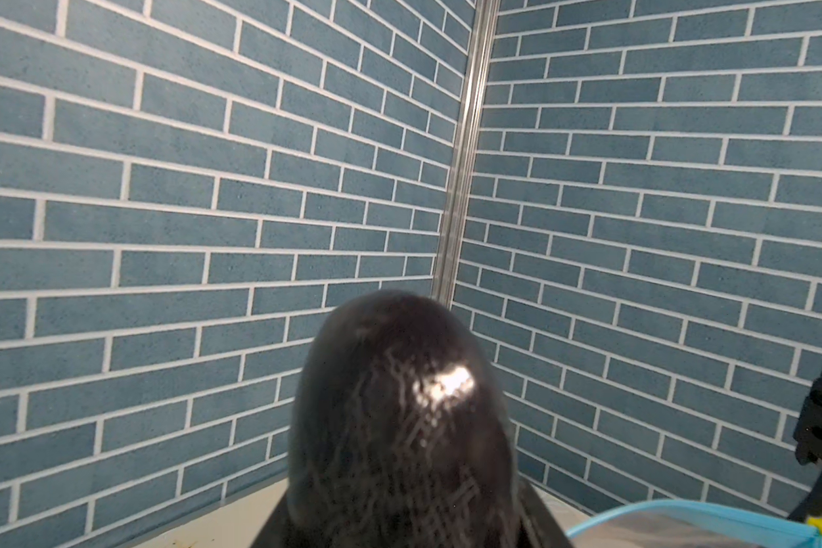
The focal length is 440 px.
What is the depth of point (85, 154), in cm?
39.4
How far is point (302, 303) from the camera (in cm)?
62.9
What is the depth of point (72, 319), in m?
0.407
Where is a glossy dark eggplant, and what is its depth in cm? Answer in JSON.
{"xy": [404, 512], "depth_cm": 6.5}
